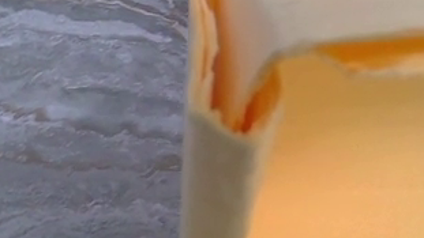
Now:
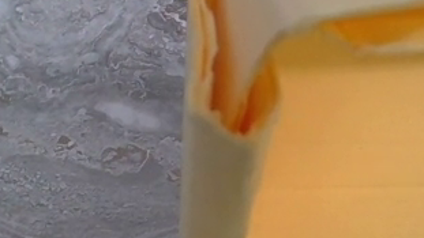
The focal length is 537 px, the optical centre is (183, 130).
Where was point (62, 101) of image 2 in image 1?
out of view
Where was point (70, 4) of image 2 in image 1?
out of view
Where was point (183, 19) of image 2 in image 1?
out of view
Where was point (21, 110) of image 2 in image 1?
out of view
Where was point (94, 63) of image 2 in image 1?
out of view
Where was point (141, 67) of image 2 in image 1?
out of view
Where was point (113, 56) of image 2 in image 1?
out of view
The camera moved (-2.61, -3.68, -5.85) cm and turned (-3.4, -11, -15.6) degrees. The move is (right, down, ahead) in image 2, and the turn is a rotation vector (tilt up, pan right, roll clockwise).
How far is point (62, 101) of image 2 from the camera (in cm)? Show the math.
In image 1: out of view, so can't triangulate
Estimated depth ≈ 26.8 cm
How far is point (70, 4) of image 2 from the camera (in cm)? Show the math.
In image 1: out of view, so can't triangulate
Estimated depth ≈ 31.3 cm
